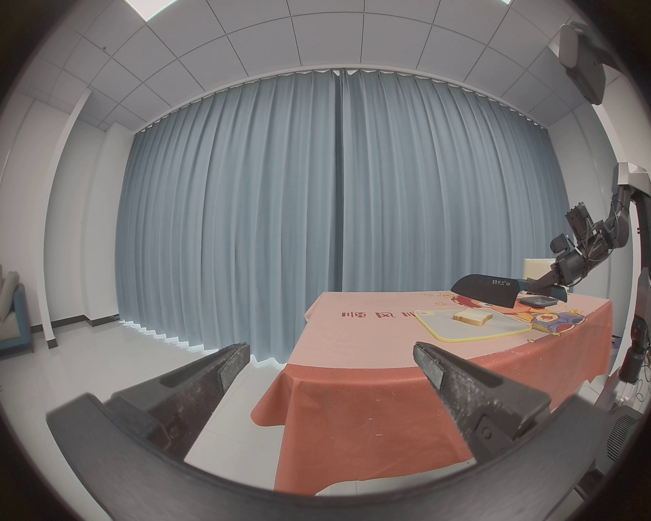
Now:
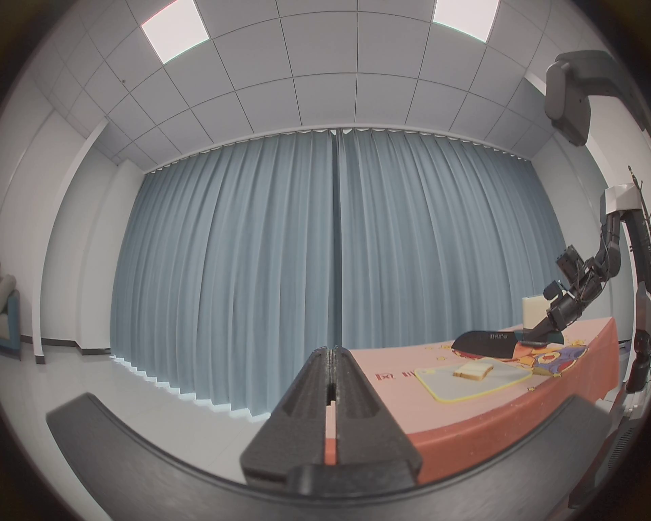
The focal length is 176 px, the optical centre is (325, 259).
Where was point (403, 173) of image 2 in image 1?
[412, 119]
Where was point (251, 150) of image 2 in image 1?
[245, 94]
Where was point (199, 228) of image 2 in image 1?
[195, 180]
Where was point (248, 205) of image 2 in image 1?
[245, 151]
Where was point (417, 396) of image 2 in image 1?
[417, 333]
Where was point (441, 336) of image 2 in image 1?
[440, 287]
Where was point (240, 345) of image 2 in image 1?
[243, 293]
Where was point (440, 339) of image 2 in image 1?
[439, 289]
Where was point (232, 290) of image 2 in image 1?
[233, 239]
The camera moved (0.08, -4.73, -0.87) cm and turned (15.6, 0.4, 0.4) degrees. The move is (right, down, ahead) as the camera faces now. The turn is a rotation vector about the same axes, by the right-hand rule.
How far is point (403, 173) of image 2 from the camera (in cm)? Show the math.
In image 1: (412, 119)
Lens distortion: too large to triangulate
Depth ≈ 153.5 cm
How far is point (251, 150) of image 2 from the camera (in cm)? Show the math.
In image 1: (245, 94)
Lens distortion: too large to triangulate
Depth ≈ 177.9 cm
